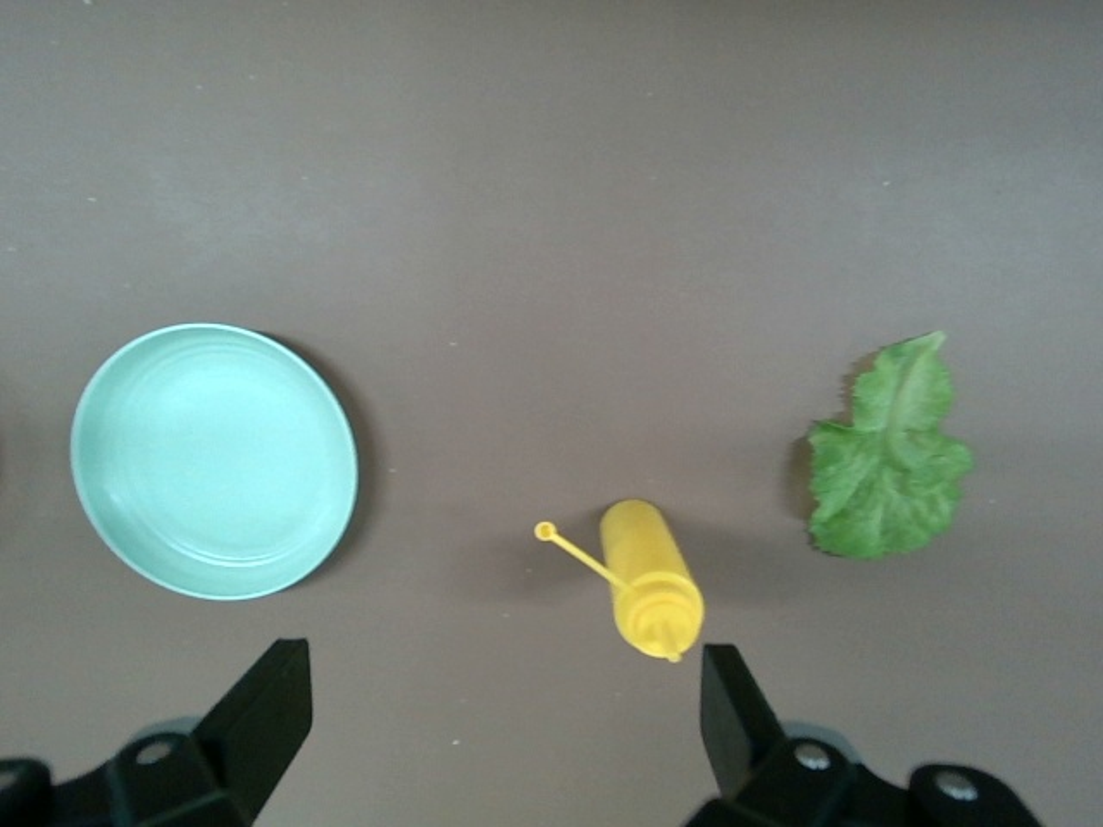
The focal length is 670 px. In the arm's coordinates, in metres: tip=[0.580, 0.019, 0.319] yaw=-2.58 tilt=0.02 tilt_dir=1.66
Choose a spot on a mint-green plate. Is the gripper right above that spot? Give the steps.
Mint-green plate: pixel (212, 447)
Spot straight below the gripper: (541, 438)
Gap right in the picture ≈ -0.237 m
Gap up in the picture ≈ -0.003 m
Picture right, in the arm's axes = (cos(yaw), sin(yaw)) = (cos(-2.58), sin(-2.58)) = (-0.846, -0.533)
Picture up, in the arm's axes = (-sin(yaw), cos(yaw)) = (0.533, -0.846)
Move = gap right × picture right + gap up × picture up = -0.237 × (-0.846, -0.533) + (-0.003) × (0.533, -0.846) = (0.199, 0.129) m
Goal = tip + move = (0.580, 0.019) + (0.199, 0.129) = (0.779, 0.148) m
Length of the move = √(0.199² + 0.129²) = 0.237 m
Lined up (within 0.02 m)? 0.237 ≥ 0.02, so no
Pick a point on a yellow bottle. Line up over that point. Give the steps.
Yellow bottle: pixel (657, 595)
Spot straight below the gripper: (541, 438)
Gap right in the picture ≈ 0.063 m
Gap up in the picture ≈ -0.060 m
Picture right, in the arm's axes = (cos(yaw), sin(yaw)) = (cos(-2.58), sin(-2.58)) = (-0.846, -0.533)
Picture up, in the arm's axes = (-sin(yaw), cos(yaw)) = (0.533, -0.846)
Move = gap right × picture right + gap up × picture up = 0.063 × (-0.846, -0.533) + (-0.060) × (0.533, -0.846) = (-0.085, 0.017) m
Goal = tip + move = (0.580, 0.019) + (-0.085, 0.017) = (0.495, 0.036) m
Length of the move = √((-0.085)² + 0.017²) = 0.087 m
Lined up already (within 0.02 m)? 0.087 ≥ 0.02, so no
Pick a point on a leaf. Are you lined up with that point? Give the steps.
Leaf: pixel (886, 469)
Spot straight below the gripper: (541, 438)
Gap right in the picture ≈ 0.247 m
Gap up in the picture ≈ -0.024 m
Picture right, in the arm's axes = (cos(yaw), sin(yaw)) = (cos(-2.58), sin(-2.58)) = (-0.846, -0.533)
Picture up, in the arm's axes = (-sin(yaw), cos(yaw)) = (0.533, -0.846)
Move = gap right × picture right + gap up × picture up = 0.247 × (-0.846, -0.533) + (-0.024) × (0.533, -0.846) = (-0.222, -0.111) m
Goal = tip + move = (0.580, 0.019) + (-0.222, -0.111) = (0.358, -0.092) m
Length of the move = √((-0.222)² + (-0.111)²) = 0.248 m
Lined up (within 0.02 m)? 0.248 ≥ 0.02, so no
